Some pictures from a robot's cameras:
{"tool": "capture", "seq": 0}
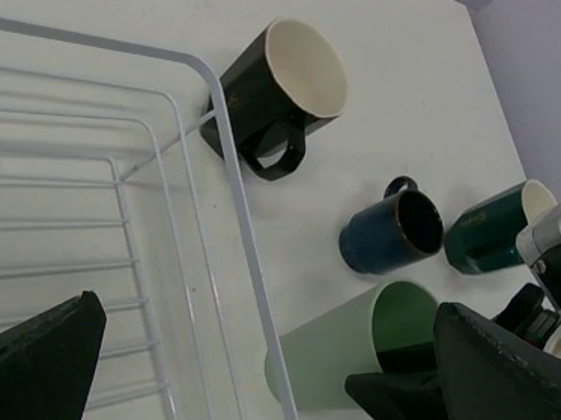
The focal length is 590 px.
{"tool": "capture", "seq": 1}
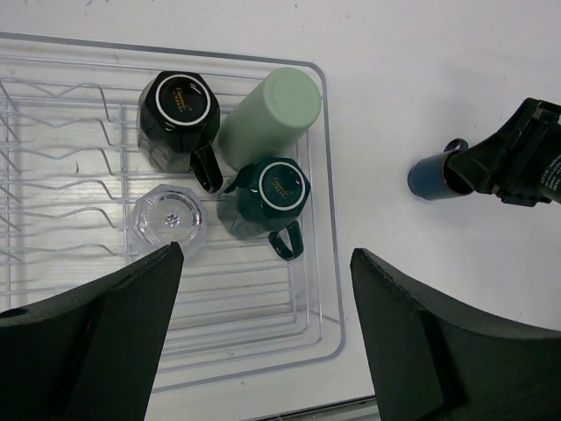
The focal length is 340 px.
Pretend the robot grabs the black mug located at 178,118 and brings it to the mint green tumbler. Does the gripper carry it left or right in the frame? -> right
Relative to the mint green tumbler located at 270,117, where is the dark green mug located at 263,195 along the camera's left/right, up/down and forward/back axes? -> 1 cm to the left; 7 cm down; 0 cm back
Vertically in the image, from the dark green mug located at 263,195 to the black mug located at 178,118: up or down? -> up
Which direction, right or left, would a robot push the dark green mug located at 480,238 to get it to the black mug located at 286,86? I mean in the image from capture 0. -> left
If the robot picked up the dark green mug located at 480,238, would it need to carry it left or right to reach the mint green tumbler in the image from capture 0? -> left
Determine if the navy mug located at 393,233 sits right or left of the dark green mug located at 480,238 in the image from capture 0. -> left
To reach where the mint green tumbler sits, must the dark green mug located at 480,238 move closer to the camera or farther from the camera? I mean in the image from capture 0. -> closer
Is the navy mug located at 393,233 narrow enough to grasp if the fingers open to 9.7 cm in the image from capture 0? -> yes
